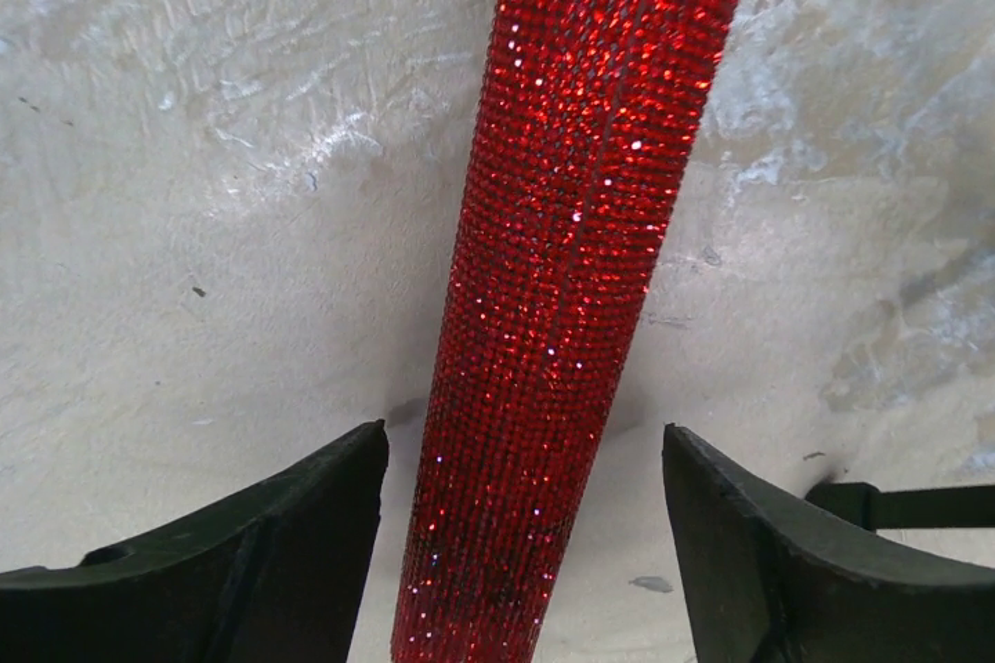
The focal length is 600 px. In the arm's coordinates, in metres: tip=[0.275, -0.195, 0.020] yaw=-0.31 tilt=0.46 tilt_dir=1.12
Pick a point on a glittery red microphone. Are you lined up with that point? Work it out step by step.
Glittery red microphone: at (601, 65)
Spot straight below the gripper: (524, 434)
Gap right in the image ≈ 0.010 m
Gap up in the image ≈ 0.083 m
Image right, in the arm's axes = (cos(yaw), sin(yaw)) = (cos(-0.31), sin(-0.31)) = (0.952, -0.305)
Image up, in the arm's axes = (-sin(yaw), cos(yaw)) = (0.305, 0.952)
Move = gap right × image right + gap up × image up = 0.010 × (0.952, -0.305) + 0.083 × (0.305, 0.952) = (0.035, 0.076) m
Target = tip + move = (0.275, -0.195) + (0.035, 0.076) = (0.310, -0.119) m
Distance to move = √(0.035² + 0.076²) = 0.084 m
Lined up (within 0.02 m)? 0.084 ≥ 0.02, so no
